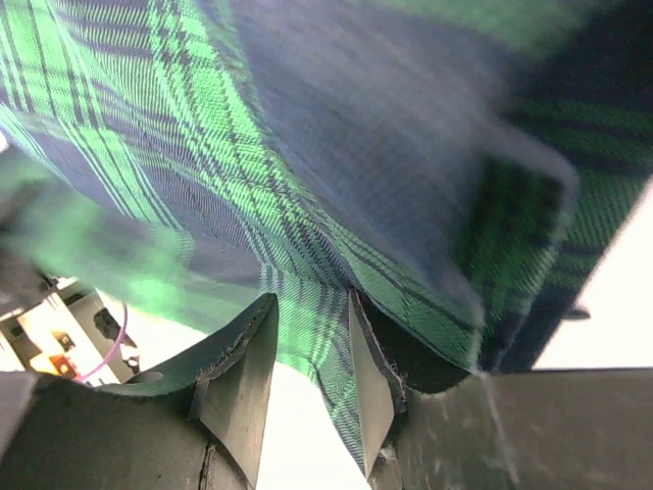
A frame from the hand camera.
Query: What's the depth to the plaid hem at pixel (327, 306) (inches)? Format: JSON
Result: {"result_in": 5.9}
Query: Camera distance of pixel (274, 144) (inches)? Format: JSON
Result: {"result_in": 4.8}
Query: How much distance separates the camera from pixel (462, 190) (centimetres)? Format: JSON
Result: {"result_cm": 9.5}
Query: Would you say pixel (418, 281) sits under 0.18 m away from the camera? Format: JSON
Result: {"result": true}
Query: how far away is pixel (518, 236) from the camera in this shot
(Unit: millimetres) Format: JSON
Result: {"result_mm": 92}
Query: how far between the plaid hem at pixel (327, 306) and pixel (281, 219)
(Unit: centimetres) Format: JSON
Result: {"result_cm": 3.8}
